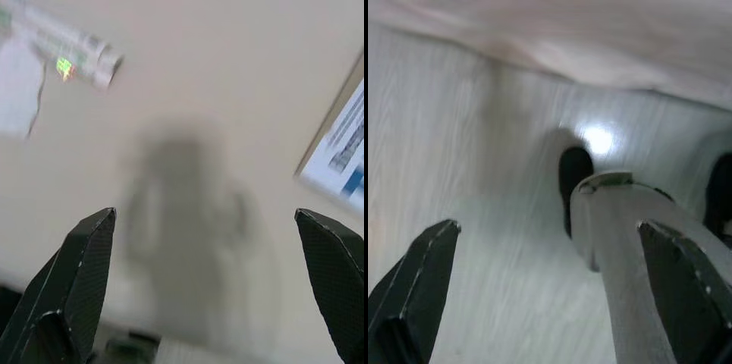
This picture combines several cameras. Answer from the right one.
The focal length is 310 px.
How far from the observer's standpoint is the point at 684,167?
586 millimetres

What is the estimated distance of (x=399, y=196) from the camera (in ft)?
1.965

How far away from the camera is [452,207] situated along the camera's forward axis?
60.8 cm

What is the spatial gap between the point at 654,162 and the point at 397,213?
507mm

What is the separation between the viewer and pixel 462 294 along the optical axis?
655 millimetres

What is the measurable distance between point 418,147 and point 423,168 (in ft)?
0.136

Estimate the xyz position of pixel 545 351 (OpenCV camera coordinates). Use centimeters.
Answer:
(-1.0, 37.4, 68.5)

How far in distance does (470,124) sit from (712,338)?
1.818 ft

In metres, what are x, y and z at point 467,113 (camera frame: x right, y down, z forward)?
(-0.153, -0.128, 0.570)

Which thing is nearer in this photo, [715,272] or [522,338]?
[715,272]

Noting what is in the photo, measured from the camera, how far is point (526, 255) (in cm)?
63.6

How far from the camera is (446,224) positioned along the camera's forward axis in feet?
0.333

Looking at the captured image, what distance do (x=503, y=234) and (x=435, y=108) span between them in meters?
0.275

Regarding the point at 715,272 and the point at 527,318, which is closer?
the point at 715,272

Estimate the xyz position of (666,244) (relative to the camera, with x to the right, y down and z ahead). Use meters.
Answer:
(0.035, 0.019, 0.098)

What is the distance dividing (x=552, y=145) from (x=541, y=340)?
1.405ft

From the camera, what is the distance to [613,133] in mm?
578

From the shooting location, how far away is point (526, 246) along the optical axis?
2.070 ft

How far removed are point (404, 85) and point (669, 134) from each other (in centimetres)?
49.3

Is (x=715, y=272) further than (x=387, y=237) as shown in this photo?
No

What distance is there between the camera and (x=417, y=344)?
0.071 metres
